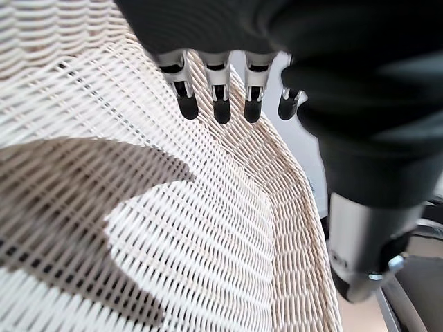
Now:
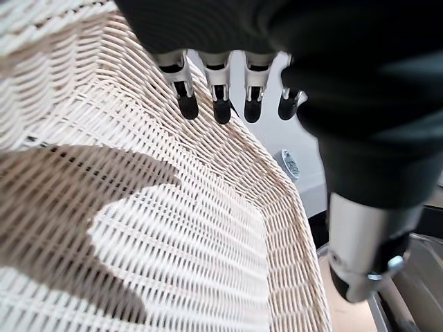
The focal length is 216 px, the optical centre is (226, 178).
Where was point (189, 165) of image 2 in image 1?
[202, 138]
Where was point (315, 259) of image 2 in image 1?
[324, 243]
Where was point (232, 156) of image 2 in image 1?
[243, 134]
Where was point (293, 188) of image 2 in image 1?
[303, 176]
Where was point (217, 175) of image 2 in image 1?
[227, 153]
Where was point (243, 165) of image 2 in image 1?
[253, 145]
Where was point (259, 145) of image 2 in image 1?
[270, 124]
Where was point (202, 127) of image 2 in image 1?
hidden
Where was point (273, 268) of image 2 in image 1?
[279, 252]
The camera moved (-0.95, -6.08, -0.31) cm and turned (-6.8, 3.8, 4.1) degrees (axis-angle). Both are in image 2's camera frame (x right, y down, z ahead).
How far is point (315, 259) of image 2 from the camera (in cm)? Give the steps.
Same point in image 1: (324, 243)
Lens distortion: small
With the camera's turn undone = (324, 243) rotated by (6.8, -3.8, -4.1) degrees = (308, 208)
Parallax in y = 208 - 259 = -51 px
Pixels from centre = 208 - 178 = 30 px
Depth = (focal length × move down - pixels from centre × move ahead) / parallax = (216 × (-6.08) - 30 × (-0.31)) / (-51) = (-1313.28 - (-9.3)) / (-51) = -1303.98 / (-51) = 25.6 cm
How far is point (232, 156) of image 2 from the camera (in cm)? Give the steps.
Same point in image 1: (243, 134)
Lens distortion: small
With the camera's turn undone = (243, 134) rotated by (6.8, -3.8, -4.1) degrees = (225, 106)
Parallax in y = 106 - 156 = -50 px
Pixels from centre = 106 - 178 = -72 px
Depth = (focal length × move down - pixels from centre × move ahead) / parallax = (216 × (-6.08) - (-72) × (-0.31)) / (-50) = (-1313.28 - 22.32) / (-50) = -1335.6 / (-50) = 26.7 cm
